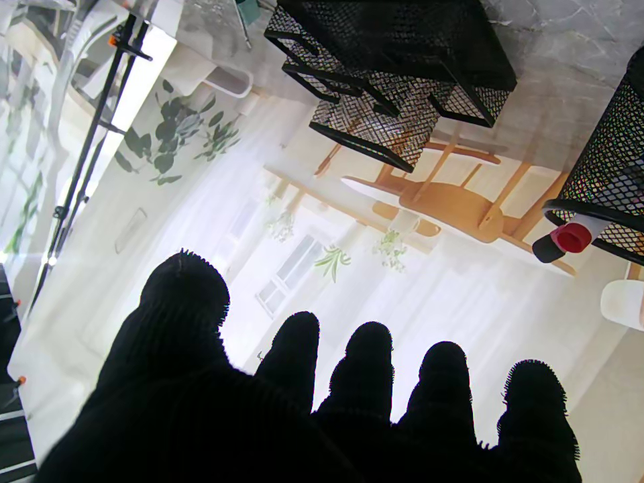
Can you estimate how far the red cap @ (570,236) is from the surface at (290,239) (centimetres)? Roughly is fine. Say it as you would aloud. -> Fifty-seven centimetres
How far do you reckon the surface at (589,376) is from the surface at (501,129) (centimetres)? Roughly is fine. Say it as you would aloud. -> Twenty-seven centimetres
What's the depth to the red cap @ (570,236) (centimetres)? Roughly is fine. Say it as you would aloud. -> Seventeen centimetres
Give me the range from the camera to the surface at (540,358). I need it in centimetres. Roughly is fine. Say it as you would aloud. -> Thirty-six centimetres
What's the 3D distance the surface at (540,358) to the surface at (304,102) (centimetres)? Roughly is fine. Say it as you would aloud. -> Sixty-nine centimetres
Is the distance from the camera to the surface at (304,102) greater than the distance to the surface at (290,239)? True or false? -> True
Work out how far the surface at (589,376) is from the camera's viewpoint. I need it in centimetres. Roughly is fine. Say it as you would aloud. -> Thirty-three centimetres
